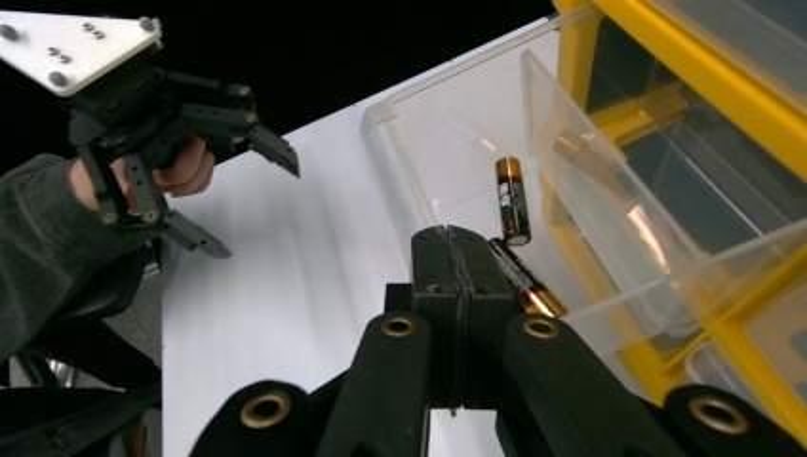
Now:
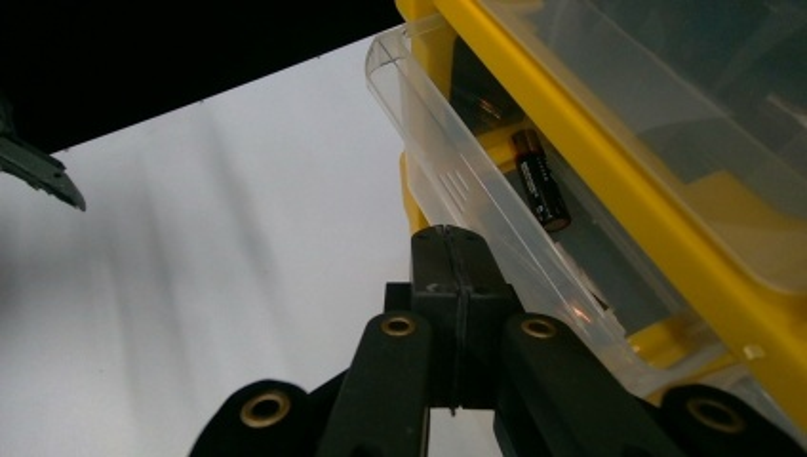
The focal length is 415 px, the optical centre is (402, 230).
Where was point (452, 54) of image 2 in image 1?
[596, 36]
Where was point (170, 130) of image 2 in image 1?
[332, 128]
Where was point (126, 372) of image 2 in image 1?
[309, 312]
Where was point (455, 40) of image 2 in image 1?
[601, 23]
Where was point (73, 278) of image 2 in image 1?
[267, 242]
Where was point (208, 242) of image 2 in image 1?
[366, 216]
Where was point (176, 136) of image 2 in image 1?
[337, 133]
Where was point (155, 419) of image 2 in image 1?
[331, 349]
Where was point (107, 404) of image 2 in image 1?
[296, 335]
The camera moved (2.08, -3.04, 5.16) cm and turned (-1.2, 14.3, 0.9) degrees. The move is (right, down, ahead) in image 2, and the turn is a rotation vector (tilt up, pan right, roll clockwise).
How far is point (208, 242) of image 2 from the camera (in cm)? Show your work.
Same point in image 1: (366, 216)
Lens distortion: small
With the camera's turn undone = (366, 216) rotated by (1.2, -14.3, -0.9) degrees = (257, 208)
Shift in x = 257 - 208 = 49 px
Pixels from centre = 257 - 402 = -145 px
Depth = (focal length * move right - pixels from centre * move ahead) / shift = (415 * 2.08 - (-145) * 5.16) / 49 = (863.2 - (-748.2)) / 49 = 1611.4 / 49 = 32.9 cm
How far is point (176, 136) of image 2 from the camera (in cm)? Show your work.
Same point in image 1: (337, 133)
Lens distortion: small
With the camera's turn undone = (337, 133) rotated by (1.2, -14.3, -0.9) degrees = (222, 118)
Shift in x = 222 - 176 = 46 px
Pixels from centre = 222 - 402 = -180 px
Depth = (focal length * move right - pixels from centre * move ahead) / shift = (415 * 2.08 - (-180) * 5.16) / 46 = (863.2 - (-928.8)) / 46 = 1792 / 46 = 39.0 cm
